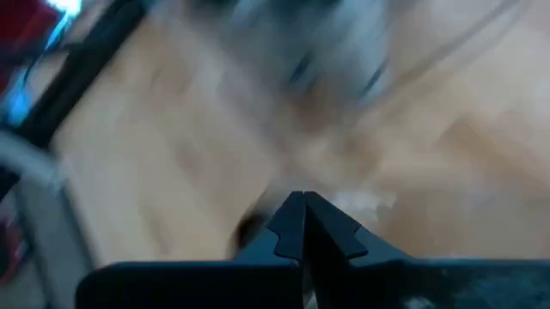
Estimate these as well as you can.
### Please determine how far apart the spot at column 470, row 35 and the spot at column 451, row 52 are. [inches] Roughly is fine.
1

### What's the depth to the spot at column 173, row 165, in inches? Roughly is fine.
15

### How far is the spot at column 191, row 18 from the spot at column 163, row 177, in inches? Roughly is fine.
10

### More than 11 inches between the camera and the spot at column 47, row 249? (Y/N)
Y

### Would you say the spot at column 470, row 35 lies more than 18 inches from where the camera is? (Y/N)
N

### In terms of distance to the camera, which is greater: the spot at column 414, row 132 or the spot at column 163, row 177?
spot at column 163, row 177

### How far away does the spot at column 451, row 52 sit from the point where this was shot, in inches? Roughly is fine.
11

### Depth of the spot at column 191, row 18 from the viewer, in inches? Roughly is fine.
17

